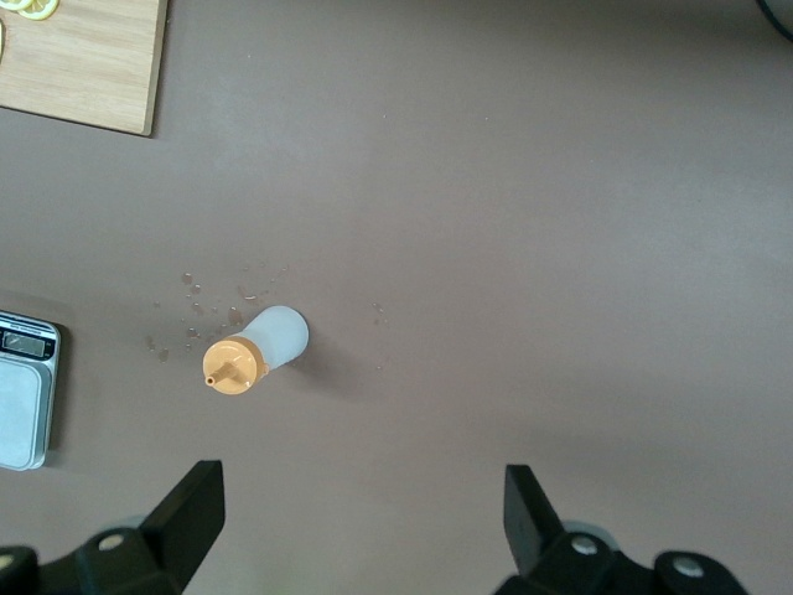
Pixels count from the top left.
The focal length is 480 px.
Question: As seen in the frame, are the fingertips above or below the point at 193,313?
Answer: below

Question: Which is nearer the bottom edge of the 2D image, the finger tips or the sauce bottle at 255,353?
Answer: the finger tips

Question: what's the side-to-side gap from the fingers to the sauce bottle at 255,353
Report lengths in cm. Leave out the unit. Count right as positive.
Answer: -12.2

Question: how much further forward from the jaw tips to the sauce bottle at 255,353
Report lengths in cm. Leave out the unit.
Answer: 28.8

